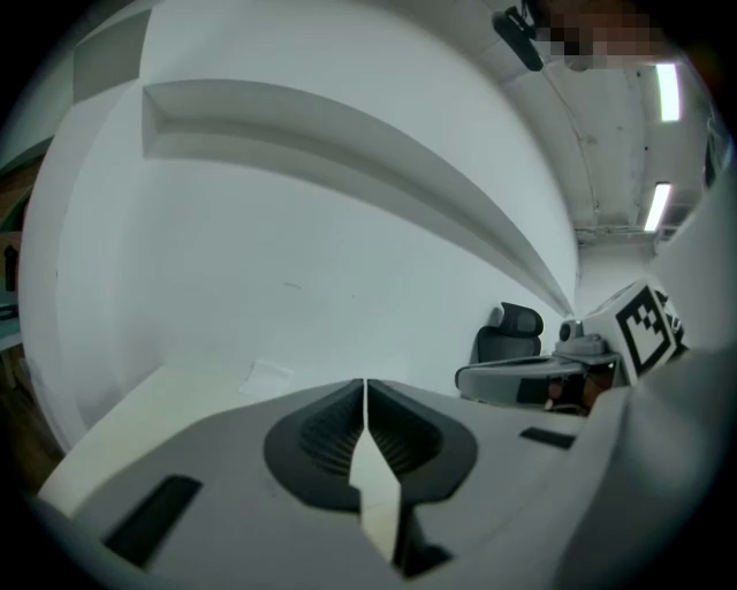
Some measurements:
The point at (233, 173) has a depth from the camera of 0.332 m.
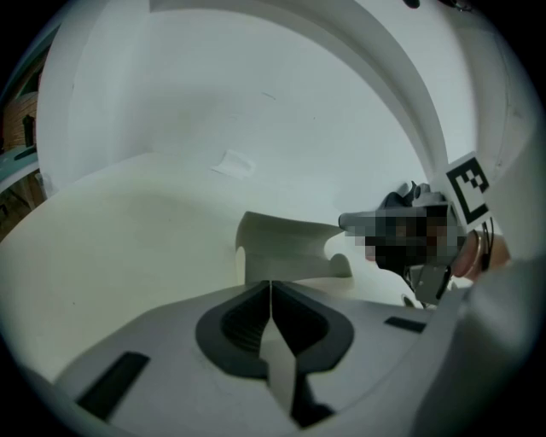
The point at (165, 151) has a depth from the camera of 0.341 m.
